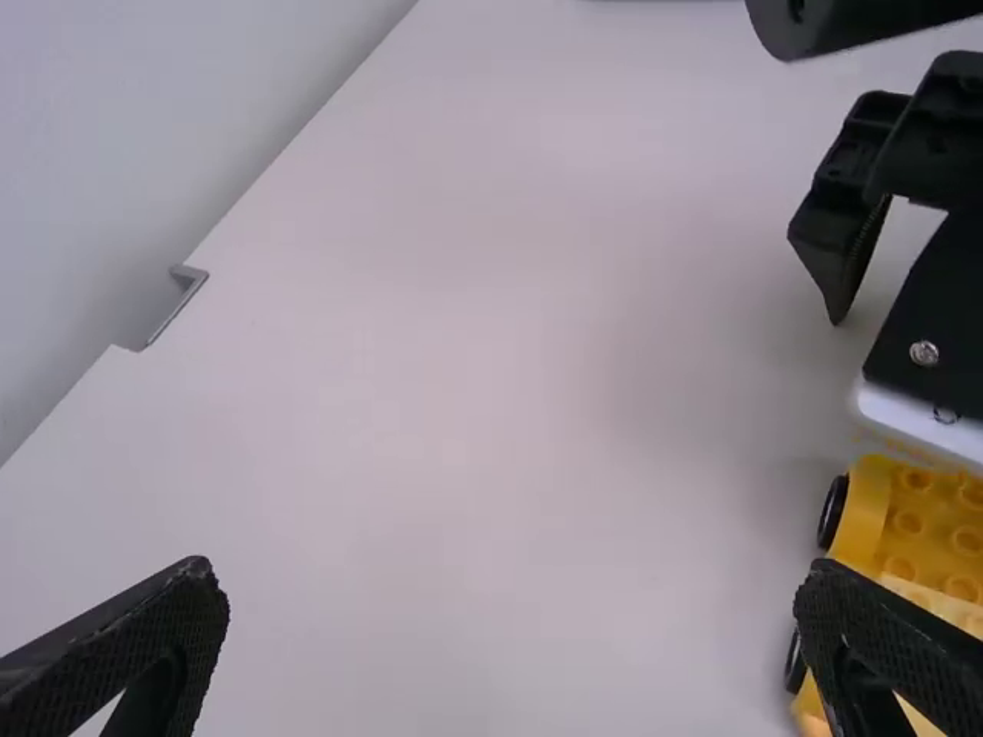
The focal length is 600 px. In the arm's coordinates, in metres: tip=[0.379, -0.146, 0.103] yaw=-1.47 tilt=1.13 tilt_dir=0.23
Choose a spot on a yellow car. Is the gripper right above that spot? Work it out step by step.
Yellow car: at (906, 539)
Going straight down, the gripper lands at: (621, 715)
Offset right in the picture: about 0.099 m
Offset up in the picture: about 0.042 m
Picture right, in the arm's axes = (cos(yaw), sin(yaw)) = (cos(-1.47), sin(-1.47)) = (0.101, -0.995)
Picture up, in the arm's axes = (-sin(yaw), cos(yaw)) = (0.995, 0.101)
Move = offset right * picture right + offset up * picture up = 0.099 * (0.101, -0.995) + 0.042 * (0.995, 0.101) = (0.052, -0.094) m
Target = tip + move = (0.379, -0.146) + (0.052, -0.094) = (0.431, -0.240) m
Distance to move = sqrt(0.052^2 + (-0.094)^2) = 0.107 m
Lined up (within 0.02 m)? 0.107 >= 0.02, so no
